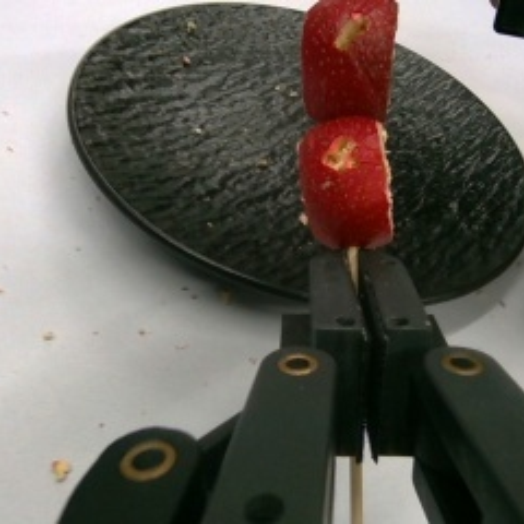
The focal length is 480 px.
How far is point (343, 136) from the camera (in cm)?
9.7
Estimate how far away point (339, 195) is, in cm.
9.7
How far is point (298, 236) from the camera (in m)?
0.18
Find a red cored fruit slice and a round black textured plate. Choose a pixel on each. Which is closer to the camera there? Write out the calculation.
Red cored fruit slice: at (339, 149), depth ≈ 9.7 cm
Round black textured plate: at (188, 121), depth ≈ 20.8 cm
Depths: 9.7 < 20.8
Answer: red cored fruit slice
